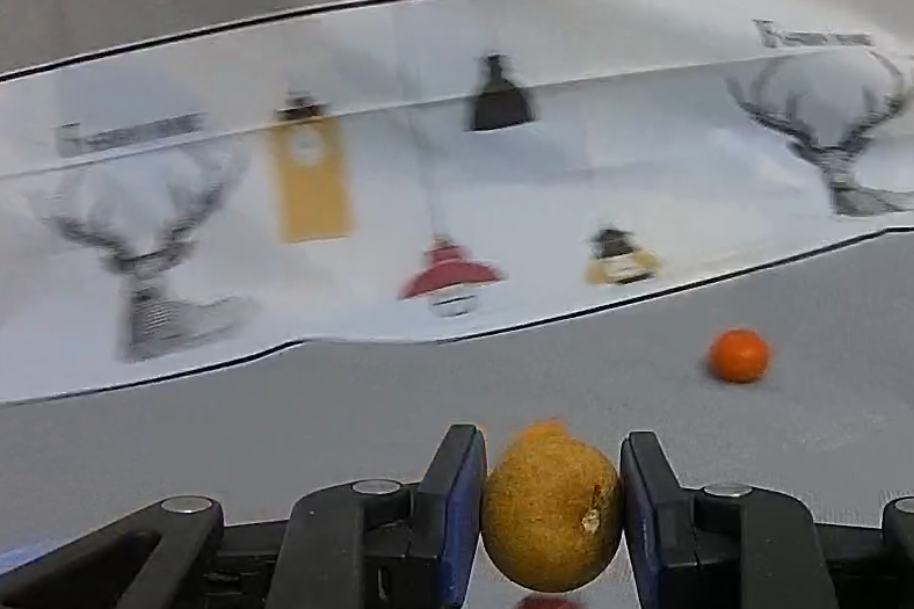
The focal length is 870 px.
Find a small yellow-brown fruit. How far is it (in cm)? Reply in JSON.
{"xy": [552, 492], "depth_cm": 12.3}
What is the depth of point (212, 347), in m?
0.613
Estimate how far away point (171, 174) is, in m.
0.681
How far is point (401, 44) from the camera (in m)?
0.687
